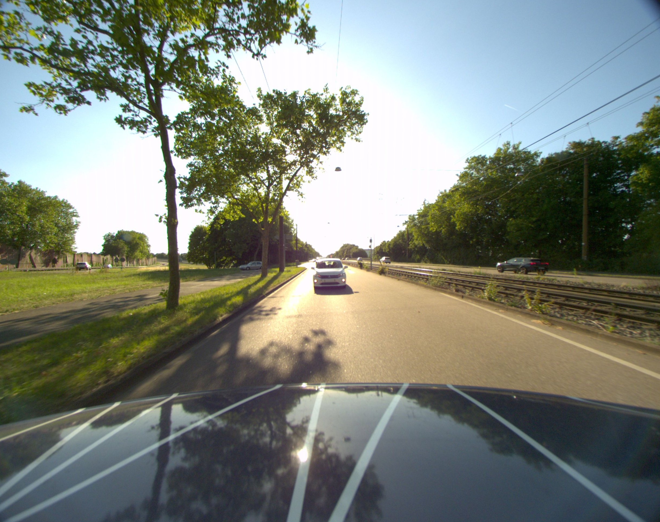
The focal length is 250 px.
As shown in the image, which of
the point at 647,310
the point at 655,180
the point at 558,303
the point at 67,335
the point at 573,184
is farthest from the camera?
the point at 573,184

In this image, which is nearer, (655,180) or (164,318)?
(164,318)

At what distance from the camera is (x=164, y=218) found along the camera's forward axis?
6357mm

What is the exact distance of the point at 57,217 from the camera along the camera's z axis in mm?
51257

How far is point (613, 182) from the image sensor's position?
27.7 metres

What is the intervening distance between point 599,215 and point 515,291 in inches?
1035

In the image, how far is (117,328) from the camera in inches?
226

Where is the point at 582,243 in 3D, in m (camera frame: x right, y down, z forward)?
(26.53, -1.81, 26.60)

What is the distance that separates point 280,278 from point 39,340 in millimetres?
12140

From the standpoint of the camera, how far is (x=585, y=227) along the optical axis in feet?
86.6

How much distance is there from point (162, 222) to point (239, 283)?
957cm

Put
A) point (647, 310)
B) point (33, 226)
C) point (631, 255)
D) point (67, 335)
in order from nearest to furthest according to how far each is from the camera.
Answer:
point (67, 335) < point (647, 310) < point (631, 255) < point (33, 226)

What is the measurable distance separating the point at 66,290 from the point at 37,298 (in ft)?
7.58

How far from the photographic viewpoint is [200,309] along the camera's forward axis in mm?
7066

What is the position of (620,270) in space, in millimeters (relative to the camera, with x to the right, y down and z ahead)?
(26312, 838, 23114)

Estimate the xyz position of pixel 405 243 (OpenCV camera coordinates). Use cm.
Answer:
(2344, -542, 7770)

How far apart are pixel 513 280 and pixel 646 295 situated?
5.31 meters

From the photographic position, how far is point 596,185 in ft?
91.3

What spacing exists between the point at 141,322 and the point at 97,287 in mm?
12542

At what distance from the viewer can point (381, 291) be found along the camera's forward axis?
11.3 metres

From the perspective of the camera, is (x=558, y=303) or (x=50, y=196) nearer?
(x=558, y=303)

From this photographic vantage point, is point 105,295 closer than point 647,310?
No

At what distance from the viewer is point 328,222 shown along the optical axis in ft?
165
